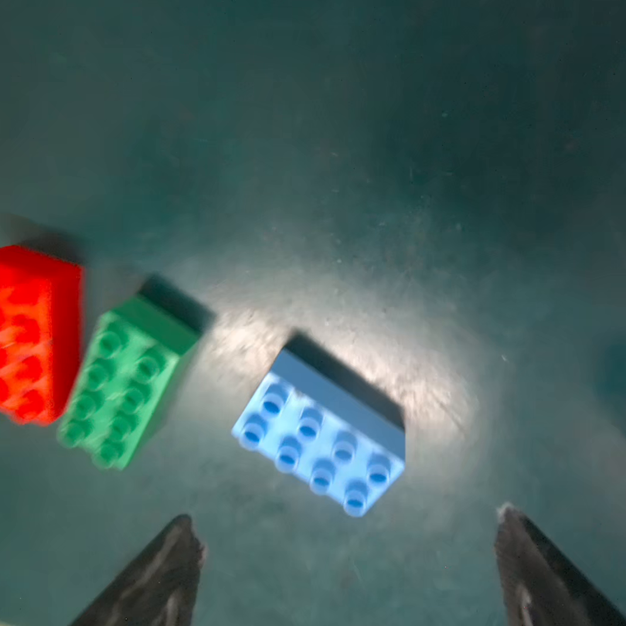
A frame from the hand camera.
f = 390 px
The side offset from the fingertips to the light blue brick located at (323, 436) works out to 0.4 centimeters to the left.
Relative to the camera, the light blue brick located at (323, 436) sits at a depth of 15.3 centimeters.
